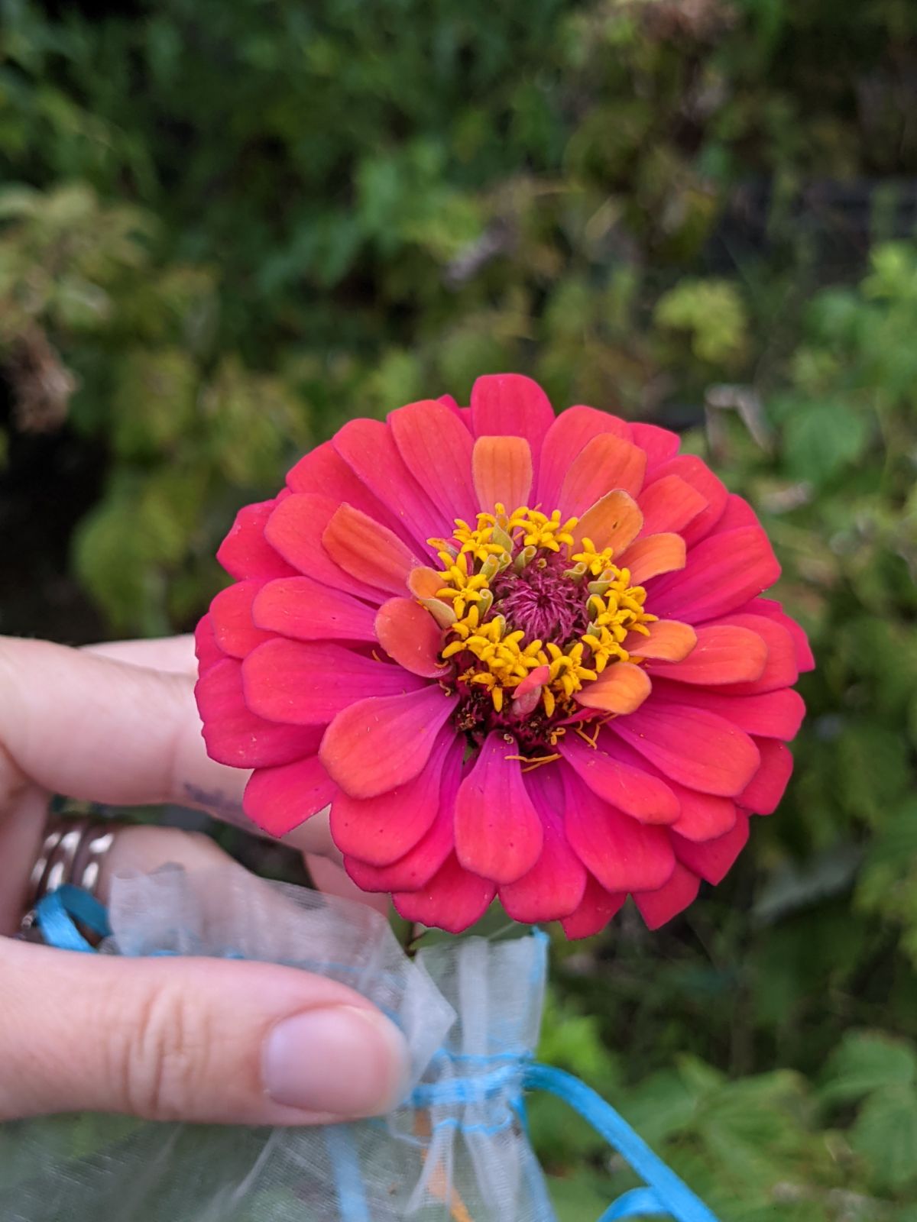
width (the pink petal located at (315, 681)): 0.3 in
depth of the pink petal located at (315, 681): 5.1 in
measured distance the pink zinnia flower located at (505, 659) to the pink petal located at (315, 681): 0.7 in
